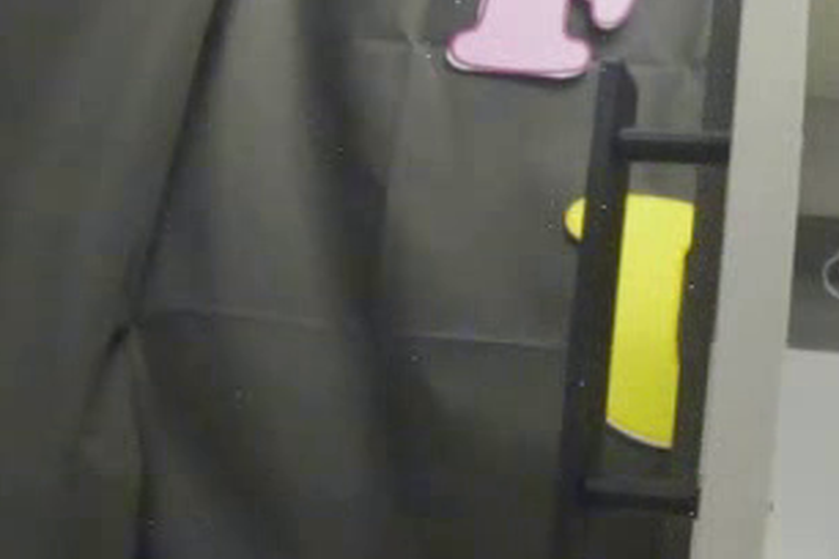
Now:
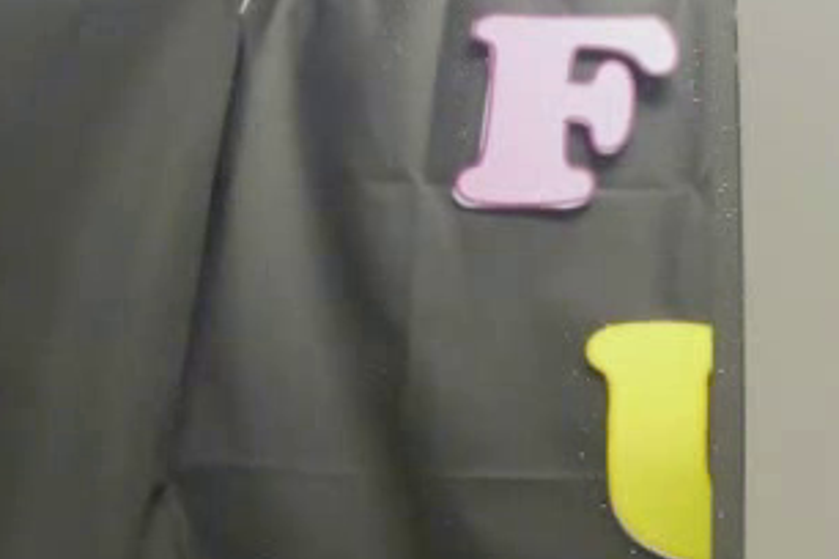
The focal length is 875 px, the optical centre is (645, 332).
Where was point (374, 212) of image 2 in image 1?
[366, 69]
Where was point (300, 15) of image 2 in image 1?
out of view
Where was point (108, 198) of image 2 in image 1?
[99, 40]
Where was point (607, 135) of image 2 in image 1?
[608, 10]
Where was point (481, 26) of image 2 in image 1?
out of view
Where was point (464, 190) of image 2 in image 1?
[459, 53]
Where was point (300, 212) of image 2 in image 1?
[291, 66]
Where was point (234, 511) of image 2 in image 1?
[195, 363]
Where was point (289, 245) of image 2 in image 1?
[276, 98]
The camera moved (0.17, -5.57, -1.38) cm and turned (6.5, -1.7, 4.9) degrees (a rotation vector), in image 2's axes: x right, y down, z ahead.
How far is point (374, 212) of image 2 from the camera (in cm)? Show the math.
Same point in image 1: (366, 69)
Lens distortion: too large to triangulate
Depth ~ 117.4 cm
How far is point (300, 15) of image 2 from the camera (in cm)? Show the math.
Same point in image 1: out of view, so can't triangulate
Depth ~ 123.7 cm
